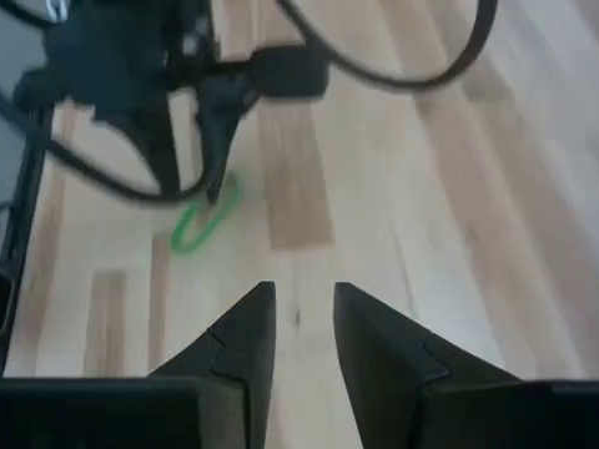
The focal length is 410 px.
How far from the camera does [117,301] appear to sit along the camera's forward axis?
10.75 inches

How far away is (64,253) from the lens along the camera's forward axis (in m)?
0.289

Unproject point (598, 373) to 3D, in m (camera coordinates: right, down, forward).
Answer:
(0.178, 0.089, 0.255)

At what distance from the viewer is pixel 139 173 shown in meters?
0.323

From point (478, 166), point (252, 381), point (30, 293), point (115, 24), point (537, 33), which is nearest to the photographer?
point (252, 381)

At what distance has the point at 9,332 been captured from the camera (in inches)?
10.29

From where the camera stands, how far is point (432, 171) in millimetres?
323

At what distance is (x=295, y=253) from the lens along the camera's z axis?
0.290 metres

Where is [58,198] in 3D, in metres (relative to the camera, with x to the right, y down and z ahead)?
(-0.195, -0.021, 0.311)

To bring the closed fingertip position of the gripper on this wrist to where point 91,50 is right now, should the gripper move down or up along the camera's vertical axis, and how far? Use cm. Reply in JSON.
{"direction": "up", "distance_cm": 10.0}

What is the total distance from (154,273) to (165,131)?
10.1 cm

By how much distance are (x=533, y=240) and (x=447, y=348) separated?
264mm

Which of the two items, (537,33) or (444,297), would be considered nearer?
(444,297)

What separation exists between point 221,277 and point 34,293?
0.447ft

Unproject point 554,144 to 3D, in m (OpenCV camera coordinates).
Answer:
(0.199, -0.063, 0.334)

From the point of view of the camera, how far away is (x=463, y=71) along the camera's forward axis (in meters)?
0.371

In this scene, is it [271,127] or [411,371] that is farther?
[271,127]

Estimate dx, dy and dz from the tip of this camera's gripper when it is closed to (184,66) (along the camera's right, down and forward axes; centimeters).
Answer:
(-6.3, -10.3, 10.1)

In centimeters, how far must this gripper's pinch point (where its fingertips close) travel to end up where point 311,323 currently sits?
16.5

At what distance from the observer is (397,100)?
1.168 feet

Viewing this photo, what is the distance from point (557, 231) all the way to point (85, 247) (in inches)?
13.44

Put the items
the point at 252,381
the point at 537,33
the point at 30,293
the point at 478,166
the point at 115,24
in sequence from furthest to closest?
the point at 537,33 > the point at 478,166 > the point at 30,293 > the point at 115,24 > the point at 252,381

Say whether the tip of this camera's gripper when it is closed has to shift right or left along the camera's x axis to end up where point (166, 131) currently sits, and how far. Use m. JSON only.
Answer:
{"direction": "left", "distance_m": 0.087}

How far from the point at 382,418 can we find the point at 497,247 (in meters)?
0.250

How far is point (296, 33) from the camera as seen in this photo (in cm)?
39.7

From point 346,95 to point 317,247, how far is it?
0.148 meters
